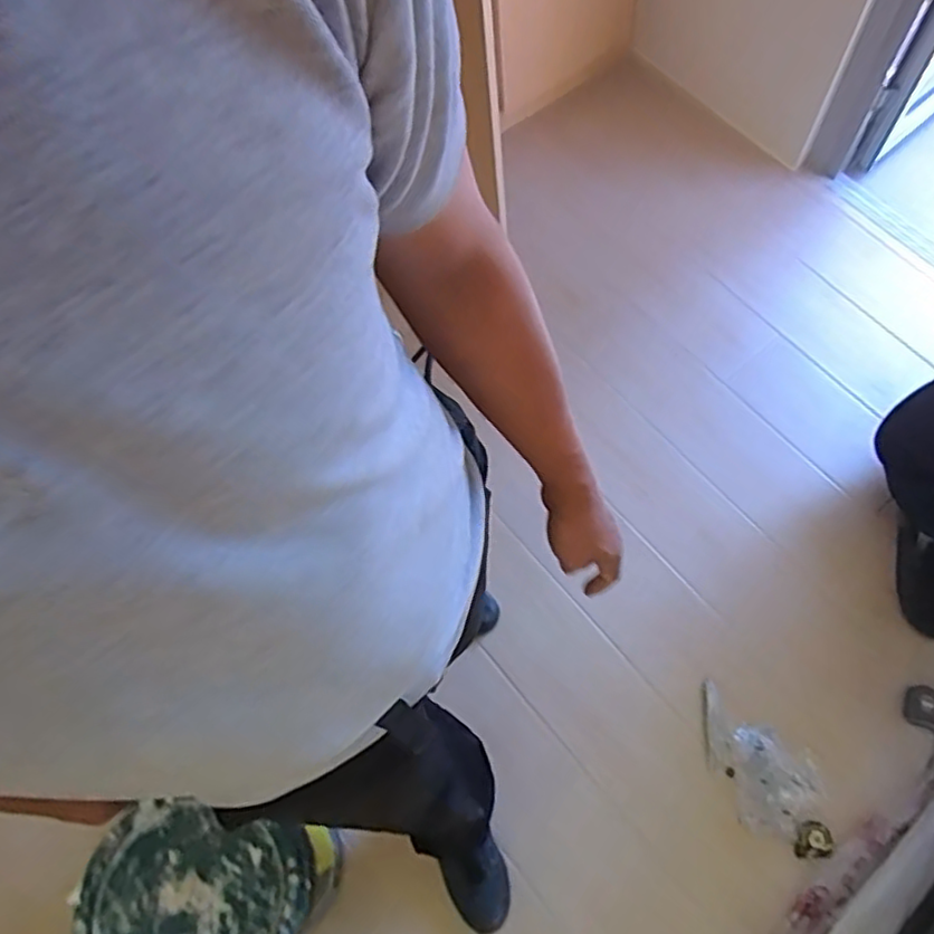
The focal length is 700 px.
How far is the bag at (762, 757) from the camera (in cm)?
128.8
